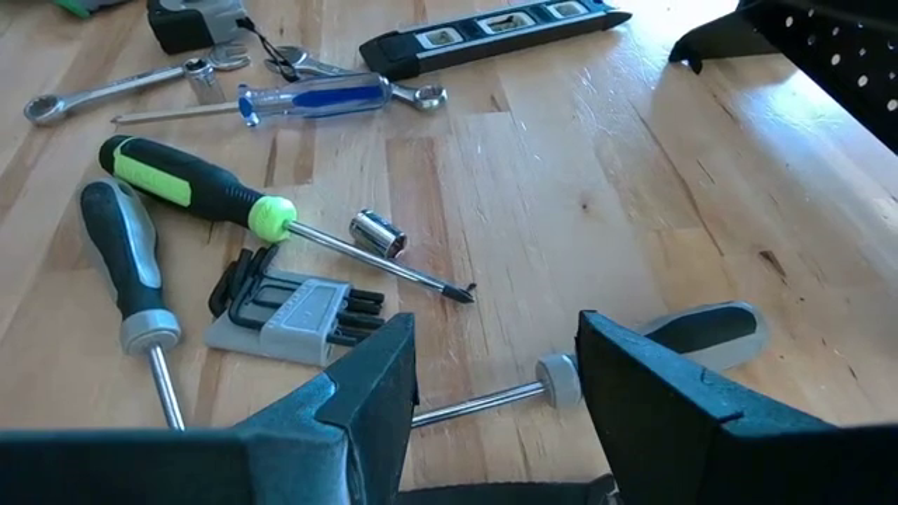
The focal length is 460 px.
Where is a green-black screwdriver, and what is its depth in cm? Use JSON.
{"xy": [197, 183], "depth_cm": 22.7}
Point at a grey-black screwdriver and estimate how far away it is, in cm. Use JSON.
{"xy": [126, 267], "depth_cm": 20.1}
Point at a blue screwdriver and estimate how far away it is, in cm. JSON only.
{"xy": [316, 97], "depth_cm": 28.9}
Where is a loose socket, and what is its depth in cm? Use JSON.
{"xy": [375, 230], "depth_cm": 22.7}
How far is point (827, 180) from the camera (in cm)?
28.2
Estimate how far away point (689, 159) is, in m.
0.289
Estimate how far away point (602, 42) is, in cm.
36.8
